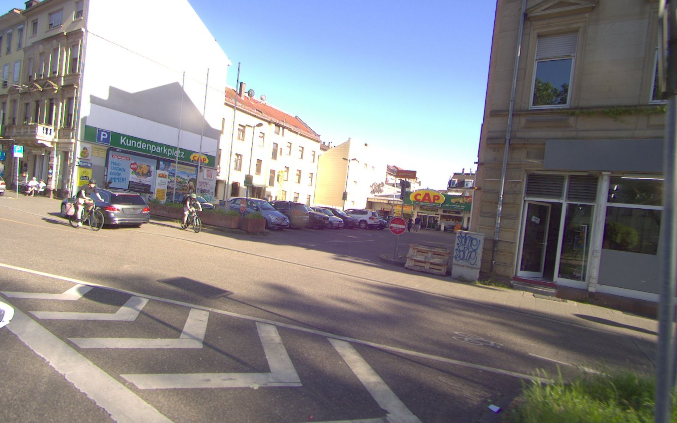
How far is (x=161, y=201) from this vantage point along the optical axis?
816 inches

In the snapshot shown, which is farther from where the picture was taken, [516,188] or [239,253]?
[239,253]

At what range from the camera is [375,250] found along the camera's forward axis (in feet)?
53.9

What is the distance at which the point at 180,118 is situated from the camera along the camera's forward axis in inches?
1176

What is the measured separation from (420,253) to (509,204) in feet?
10.0

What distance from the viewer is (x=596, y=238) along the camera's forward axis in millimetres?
9182

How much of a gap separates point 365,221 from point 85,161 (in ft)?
68.6

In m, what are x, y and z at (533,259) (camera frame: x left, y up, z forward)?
(-7.27, -1.39, 13.07)

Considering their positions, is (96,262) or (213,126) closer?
(96,262)

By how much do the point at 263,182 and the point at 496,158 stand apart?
3935 centimetres

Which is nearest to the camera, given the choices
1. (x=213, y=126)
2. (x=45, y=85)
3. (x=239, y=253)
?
(x=239, y=253)

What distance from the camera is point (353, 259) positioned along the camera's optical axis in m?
12.4

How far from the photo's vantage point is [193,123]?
30905mm

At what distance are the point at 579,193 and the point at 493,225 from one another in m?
2.33

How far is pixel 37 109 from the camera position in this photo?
27001 millimetres

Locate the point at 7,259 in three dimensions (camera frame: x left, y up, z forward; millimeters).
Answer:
(6150, -694, 6442)

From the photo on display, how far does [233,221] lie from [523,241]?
11983 mm

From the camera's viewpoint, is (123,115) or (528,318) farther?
(123,115)

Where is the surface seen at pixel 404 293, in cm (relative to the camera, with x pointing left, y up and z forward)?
(-154, -167, 831)

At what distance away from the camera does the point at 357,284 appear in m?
8.59

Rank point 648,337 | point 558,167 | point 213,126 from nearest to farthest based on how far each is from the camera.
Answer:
point 648,337 → point 558,167 → point 213,126

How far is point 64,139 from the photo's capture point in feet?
79.7

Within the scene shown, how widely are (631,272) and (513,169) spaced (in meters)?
3.83
